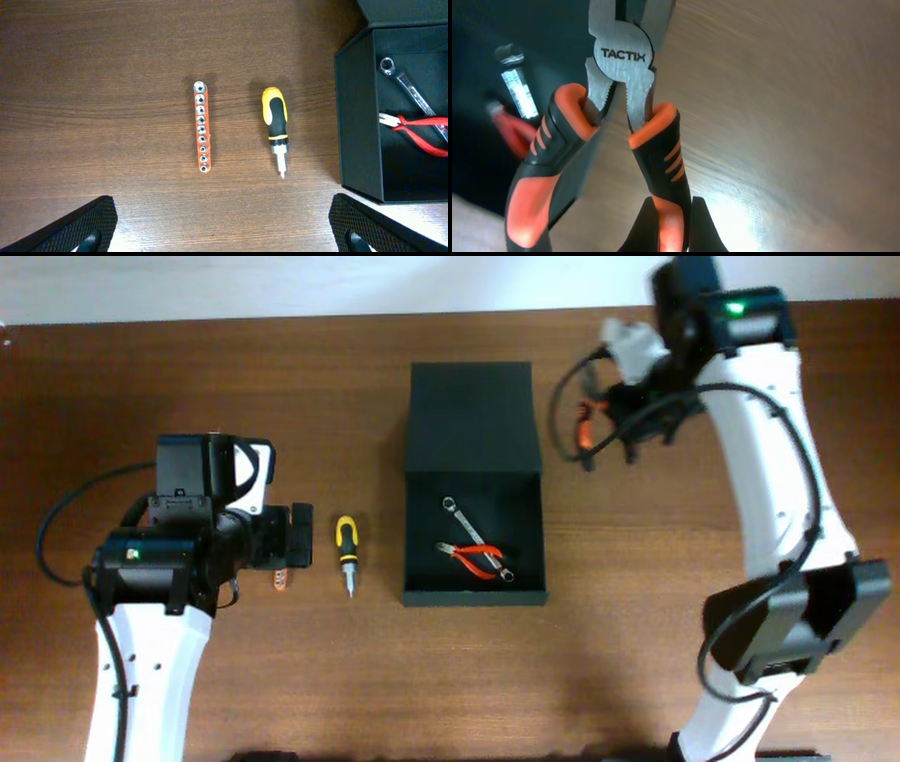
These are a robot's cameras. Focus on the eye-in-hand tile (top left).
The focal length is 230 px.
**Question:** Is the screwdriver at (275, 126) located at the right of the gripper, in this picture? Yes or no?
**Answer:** Yes.

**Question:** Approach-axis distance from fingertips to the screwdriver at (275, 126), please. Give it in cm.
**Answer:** 18.6 cm.

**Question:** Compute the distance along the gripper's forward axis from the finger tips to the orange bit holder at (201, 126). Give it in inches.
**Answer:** Something like 7.8 in.

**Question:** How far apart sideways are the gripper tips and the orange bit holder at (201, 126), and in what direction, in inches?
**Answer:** Close to 1.2 in left.

